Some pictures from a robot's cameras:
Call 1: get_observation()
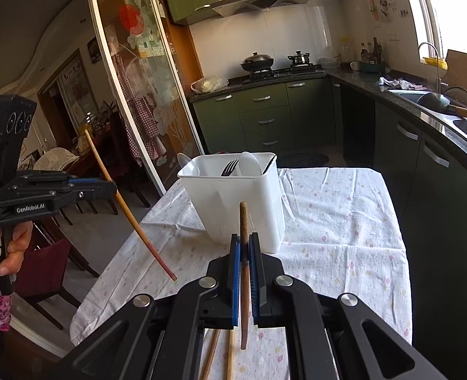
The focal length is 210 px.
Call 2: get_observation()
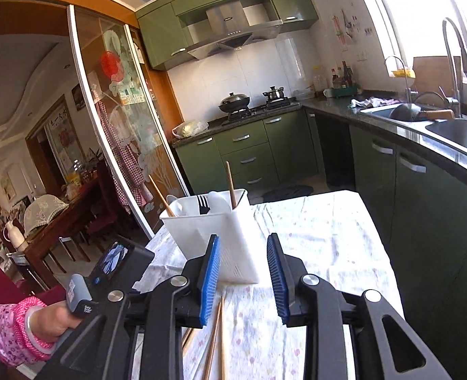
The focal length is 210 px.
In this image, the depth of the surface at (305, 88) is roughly 6.7 ft.
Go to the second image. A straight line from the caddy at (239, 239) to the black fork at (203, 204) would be 0.3 ft long.
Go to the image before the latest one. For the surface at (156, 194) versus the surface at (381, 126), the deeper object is the surface at (156, 194).
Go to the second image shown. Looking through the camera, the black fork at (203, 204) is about 1.2 ft away.
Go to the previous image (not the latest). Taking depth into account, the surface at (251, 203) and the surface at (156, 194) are 6.7 ft apart.
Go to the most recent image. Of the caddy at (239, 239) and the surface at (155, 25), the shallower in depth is the caddy at (239, 239).
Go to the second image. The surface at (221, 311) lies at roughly 1.0 ft from the camera.
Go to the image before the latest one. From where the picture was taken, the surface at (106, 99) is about 8.0 ft away.
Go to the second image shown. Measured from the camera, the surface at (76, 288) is 0.6 ft away.
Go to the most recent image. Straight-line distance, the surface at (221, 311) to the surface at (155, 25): 7.8 ft.
